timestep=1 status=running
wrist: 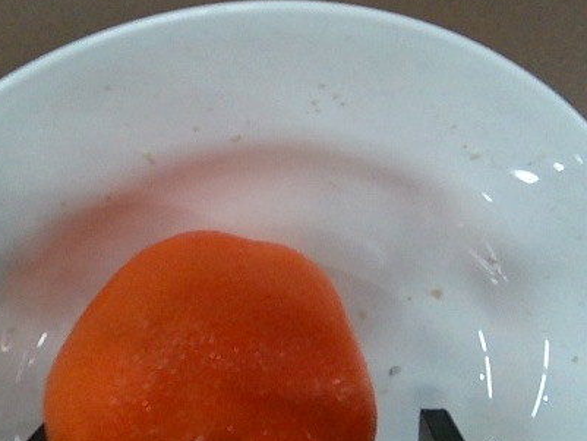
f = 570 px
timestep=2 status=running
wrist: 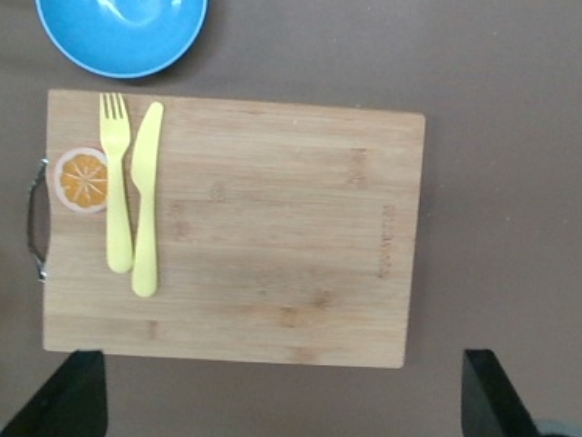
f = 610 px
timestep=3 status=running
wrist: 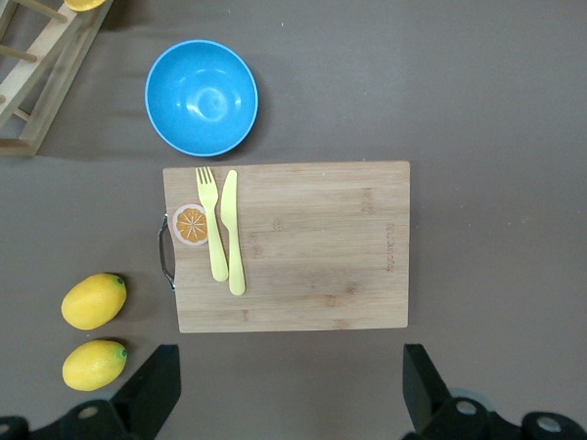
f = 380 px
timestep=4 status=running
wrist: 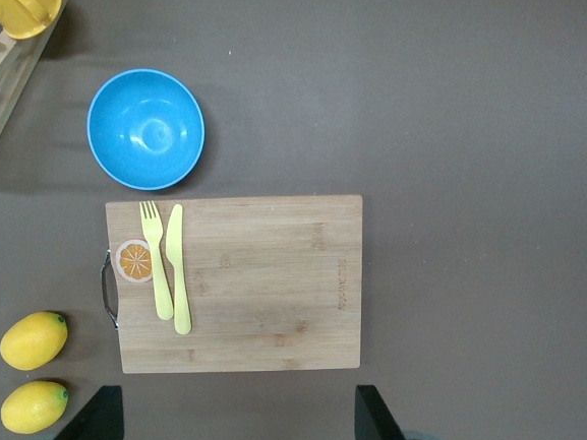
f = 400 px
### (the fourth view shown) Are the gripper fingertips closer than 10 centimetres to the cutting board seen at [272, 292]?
No.

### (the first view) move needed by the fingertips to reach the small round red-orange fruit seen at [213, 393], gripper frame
Head 0.4 centimetres to the left, 3.1 centimetres up and 5.2 centimetres back.

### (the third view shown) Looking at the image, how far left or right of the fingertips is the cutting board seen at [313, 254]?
0.6 centimetres to the right, roughly.

